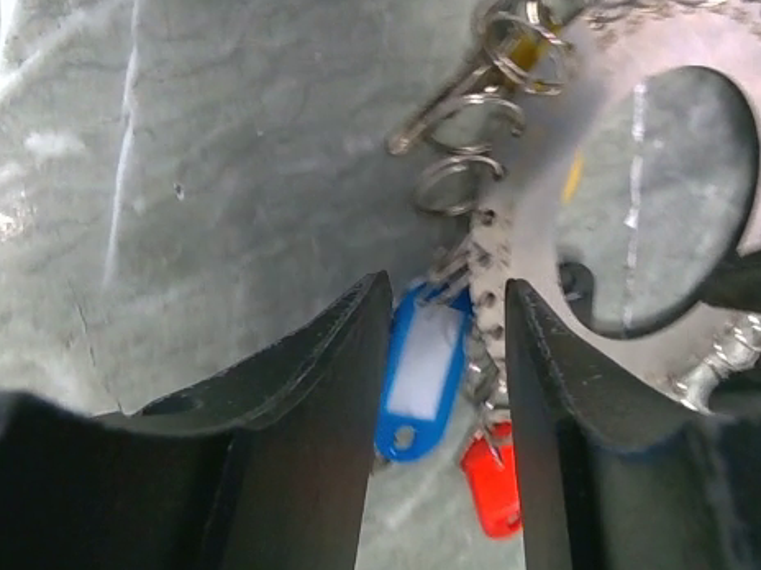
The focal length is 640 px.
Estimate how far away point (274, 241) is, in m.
0.146
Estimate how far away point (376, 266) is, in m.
0.160
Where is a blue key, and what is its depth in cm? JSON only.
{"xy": [427, 344], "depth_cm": 16.6}
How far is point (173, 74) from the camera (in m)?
0.125
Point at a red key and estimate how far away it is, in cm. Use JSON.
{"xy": [489, 462], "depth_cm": 19.5}
